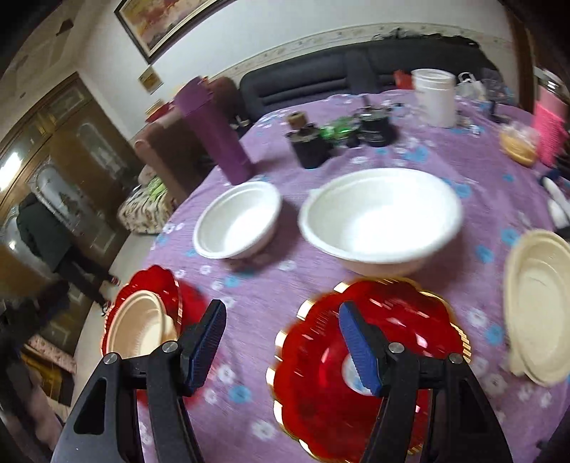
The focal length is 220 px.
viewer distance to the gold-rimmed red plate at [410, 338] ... 15.0 centimetres
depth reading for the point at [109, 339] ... 23.1 centimetres
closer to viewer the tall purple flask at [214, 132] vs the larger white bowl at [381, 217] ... the larger white bowl
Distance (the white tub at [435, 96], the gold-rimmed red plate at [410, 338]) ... 38.6 centimetres
